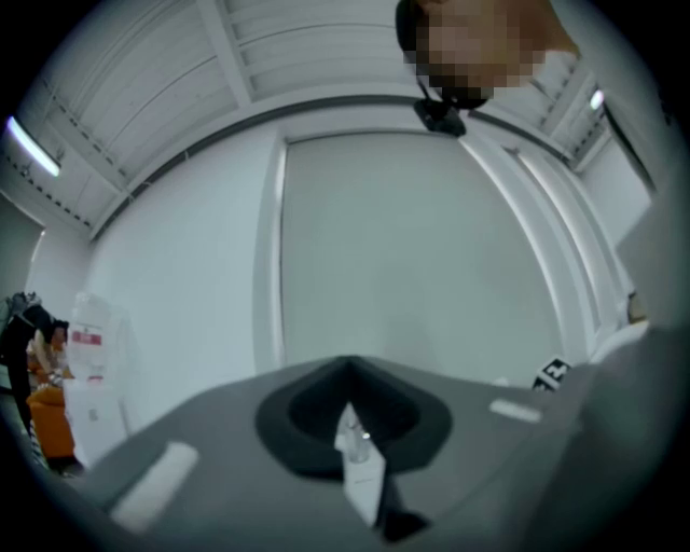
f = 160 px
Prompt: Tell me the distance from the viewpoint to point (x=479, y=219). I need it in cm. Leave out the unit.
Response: 71.7

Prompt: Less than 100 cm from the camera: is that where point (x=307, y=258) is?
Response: Yep

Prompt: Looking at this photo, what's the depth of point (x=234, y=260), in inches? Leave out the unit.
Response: 20.3

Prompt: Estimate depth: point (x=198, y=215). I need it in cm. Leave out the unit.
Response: 62.1

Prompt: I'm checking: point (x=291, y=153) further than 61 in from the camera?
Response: Nope

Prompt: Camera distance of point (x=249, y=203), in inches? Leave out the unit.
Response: 23.8

